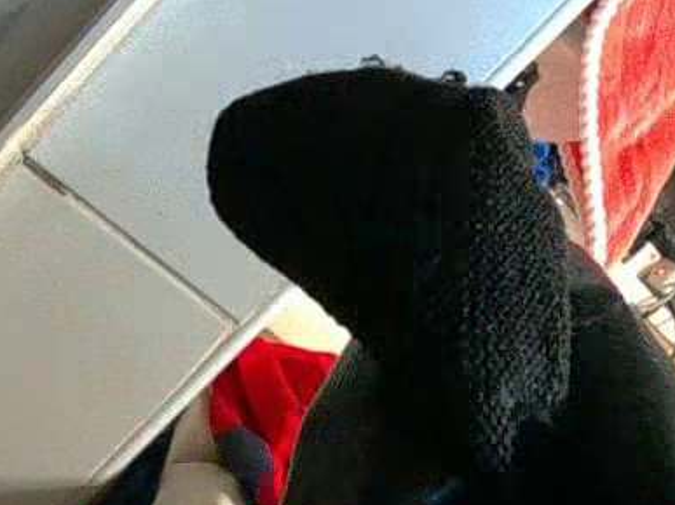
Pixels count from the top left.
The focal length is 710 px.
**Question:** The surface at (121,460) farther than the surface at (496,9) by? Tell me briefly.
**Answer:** by 7.1 cm

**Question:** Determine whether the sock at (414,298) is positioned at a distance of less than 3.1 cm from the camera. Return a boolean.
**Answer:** false

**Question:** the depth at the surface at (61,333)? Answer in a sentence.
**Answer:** I'd estimate 32.0 cm.

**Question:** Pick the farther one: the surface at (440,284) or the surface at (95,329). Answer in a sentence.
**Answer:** The surface at (95,329), it's more distant.

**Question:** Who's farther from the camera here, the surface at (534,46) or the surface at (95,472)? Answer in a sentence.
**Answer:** The surface at (95,472) is farther.

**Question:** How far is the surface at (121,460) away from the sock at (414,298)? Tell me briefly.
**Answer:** 33.6 cm or so.

